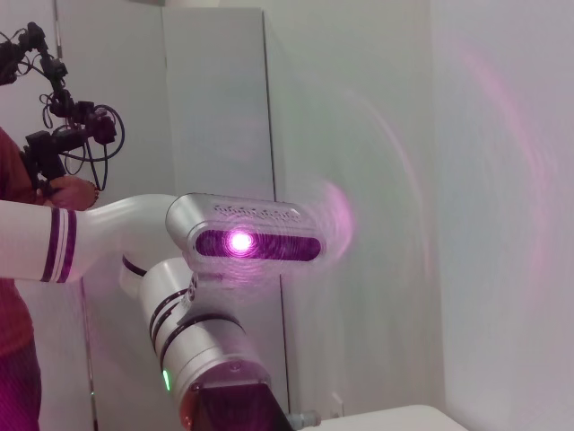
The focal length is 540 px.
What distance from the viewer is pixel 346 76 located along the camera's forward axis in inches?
56.98

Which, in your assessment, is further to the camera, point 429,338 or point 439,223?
point 429,338

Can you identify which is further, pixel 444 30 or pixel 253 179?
pixel 253 179

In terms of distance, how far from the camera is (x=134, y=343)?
198.5 cm

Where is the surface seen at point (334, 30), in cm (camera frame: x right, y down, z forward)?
(11.2, -51.3, 149.7)

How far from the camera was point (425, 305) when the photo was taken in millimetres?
1144

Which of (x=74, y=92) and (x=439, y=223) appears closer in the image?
(x=439, y=223)

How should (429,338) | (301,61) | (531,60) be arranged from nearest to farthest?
1. (531,60)
2. (429,338)
3. (301,61)

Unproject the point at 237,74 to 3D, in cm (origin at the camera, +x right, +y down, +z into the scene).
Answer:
(-20.3, -51.6, 197.5)

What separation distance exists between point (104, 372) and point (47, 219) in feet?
5.800

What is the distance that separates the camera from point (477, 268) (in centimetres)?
72.7

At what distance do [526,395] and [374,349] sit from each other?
0.739 m

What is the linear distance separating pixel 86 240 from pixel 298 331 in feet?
5.222

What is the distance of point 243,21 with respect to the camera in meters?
1.973

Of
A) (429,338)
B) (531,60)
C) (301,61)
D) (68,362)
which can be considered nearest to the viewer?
(531,60)

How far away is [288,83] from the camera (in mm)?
1823

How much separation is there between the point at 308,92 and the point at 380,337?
77.9 centimetres

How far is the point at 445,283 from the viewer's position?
80.3 centimetres

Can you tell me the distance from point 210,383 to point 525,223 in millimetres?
466

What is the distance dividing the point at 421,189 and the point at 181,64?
45.50 inches

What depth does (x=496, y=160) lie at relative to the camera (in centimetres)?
67.3

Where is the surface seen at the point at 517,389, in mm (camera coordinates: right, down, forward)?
(274, 210, 669)

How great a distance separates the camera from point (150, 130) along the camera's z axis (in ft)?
6.377
